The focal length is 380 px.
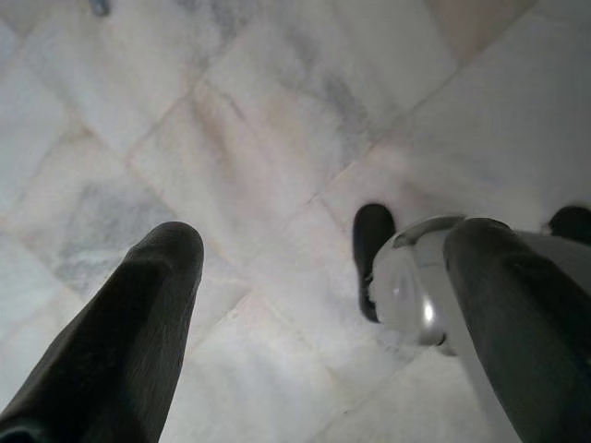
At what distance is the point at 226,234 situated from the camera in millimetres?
626

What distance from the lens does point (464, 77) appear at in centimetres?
56.8

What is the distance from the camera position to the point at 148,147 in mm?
621

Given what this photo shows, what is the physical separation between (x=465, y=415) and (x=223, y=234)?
0.504 metres

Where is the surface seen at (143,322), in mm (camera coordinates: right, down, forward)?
(-26, 17, 63)

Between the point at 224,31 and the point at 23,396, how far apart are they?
63.4cm

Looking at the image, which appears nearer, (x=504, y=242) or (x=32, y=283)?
(x=504, y=242)

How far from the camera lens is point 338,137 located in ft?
1.955

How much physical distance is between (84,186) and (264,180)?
31.0 centimetres

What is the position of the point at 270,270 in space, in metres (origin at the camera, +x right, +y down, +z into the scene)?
(-0.044, 0.082, 0.626)

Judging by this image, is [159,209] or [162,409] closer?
[162,409]

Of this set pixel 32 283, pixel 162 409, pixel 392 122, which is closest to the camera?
pixel 162 409

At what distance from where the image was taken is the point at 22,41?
62.5 cm

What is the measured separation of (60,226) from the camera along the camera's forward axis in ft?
2.128

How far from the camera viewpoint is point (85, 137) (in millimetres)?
628

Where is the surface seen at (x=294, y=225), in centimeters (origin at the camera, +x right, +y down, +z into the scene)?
(-0.4, 0.7, 61.5)

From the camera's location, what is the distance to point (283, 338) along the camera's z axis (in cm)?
63.4

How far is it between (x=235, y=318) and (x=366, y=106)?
1.344ft

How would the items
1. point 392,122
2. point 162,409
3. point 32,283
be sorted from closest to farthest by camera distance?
point 162,409 → point 392,122 → point 32,283

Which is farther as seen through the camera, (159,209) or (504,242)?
(159,209)

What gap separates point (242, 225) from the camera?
622mm

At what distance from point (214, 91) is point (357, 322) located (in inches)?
17.44

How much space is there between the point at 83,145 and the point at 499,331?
699 millimetres
